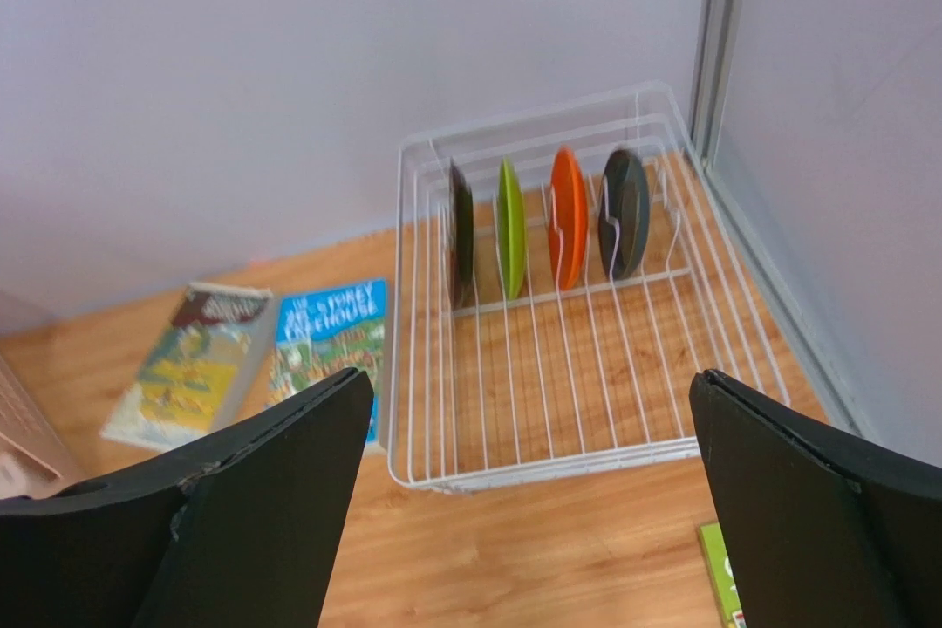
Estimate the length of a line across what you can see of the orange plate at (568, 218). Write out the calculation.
Real size ≈ 13.6 cm
Edges: (565, 290), (572, 150)
Size in pixels = sqrt((572 - 565)^2 + (290 - 150)^2) = 140 px
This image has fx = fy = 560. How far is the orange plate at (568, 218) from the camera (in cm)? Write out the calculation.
Depth = focal length * real size / size in pixels = 560 * 13.6 / 140 = 54.4 cm
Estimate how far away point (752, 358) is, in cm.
56.3
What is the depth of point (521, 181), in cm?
71.7
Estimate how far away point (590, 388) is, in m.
0.57
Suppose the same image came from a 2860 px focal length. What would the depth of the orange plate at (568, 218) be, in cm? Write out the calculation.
Depth = focal length * real size / size in pixels = 2860 * 13.6 / 140 = 277.8 cm
